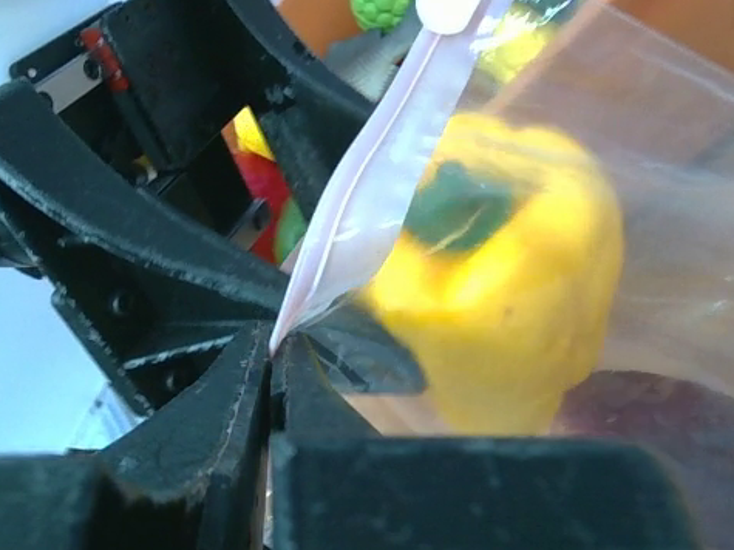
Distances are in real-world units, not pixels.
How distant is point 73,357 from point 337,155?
2.191 ft

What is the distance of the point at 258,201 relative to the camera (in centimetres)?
24.9

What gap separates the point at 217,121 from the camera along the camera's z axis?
0.215 metres

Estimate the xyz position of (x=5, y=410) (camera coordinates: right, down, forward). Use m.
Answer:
(-0.427, 0.160, 0.745)

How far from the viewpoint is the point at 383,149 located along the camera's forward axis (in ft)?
0.452

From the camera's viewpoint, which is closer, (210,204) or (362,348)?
(362,348)

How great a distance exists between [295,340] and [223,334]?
0.140 ft

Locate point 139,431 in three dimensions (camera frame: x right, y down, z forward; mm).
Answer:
(-30, 21, 85)

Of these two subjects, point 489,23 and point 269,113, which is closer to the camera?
point 489,23

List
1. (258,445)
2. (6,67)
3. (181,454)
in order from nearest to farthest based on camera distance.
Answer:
(181,454)
(258,445)
(6,67)

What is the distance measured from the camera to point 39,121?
145 millimetres

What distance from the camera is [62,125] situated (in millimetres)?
149

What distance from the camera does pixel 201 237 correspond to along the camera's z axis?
0.158 m

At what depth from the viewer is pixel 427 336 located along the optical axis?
14.5cm

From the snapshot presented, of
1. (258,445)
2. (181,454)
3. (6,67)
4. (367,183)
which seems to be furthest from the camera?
(6,67)

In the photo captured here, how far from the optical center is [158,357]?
0.172 metres

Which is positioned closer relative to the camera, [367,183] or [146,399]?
[367,183]

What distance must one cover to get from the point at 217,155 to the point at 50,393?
66.6 cm

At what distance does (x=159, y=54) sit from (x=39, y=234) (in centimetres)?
7.5

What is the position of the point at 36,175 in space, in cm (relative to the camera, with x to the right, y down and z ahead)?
(-7.3, -2.2, 14.0)

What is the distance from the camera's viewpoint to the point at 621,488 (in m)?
0.034

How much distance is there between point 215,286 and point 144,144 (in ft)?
0.228

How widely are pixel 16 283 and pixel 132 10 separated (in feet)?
2.037
